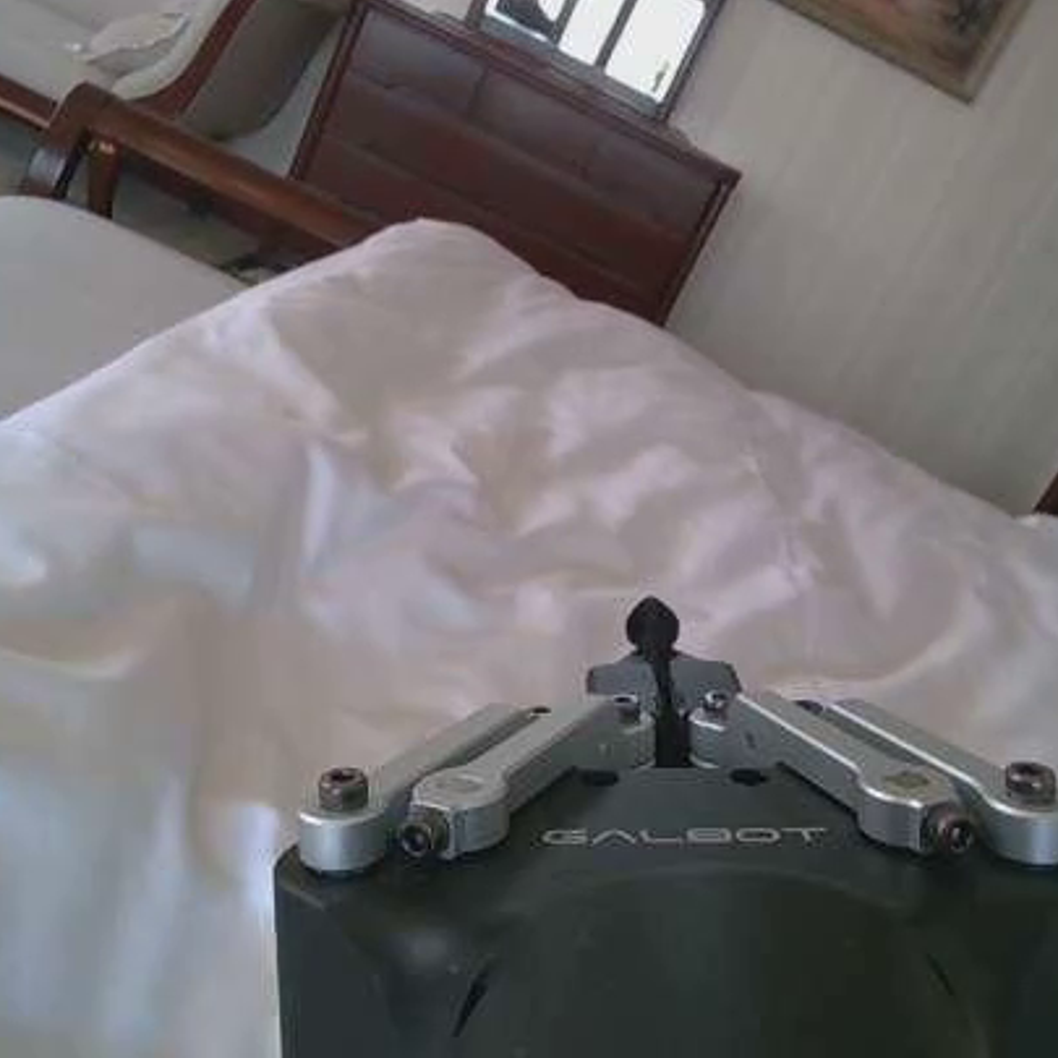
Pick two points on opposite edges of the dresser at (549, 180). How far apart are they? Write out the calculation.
Real span ~ 112.3 cm
Edges: (325, 82), (700, 247)
Span in the image = sqrt((700 - 325)**2 + (247 - 82)**2) = 410 px
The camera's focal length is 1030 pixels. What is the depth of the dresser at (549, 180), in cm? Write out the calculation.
Depth = focal length * real span / span in the image = 1030 * 112.3 / 410 = 282.1 cm
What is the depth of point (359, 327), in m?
0.832
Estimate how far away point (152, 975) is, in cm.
29.8
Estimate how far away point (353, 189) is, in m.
2.865
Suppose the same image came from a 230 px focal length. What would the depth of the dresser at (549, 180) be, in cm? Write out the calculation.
Depth = focal length * real span / span in the image = 230 * 112.3 / 410 = 63.0 cm
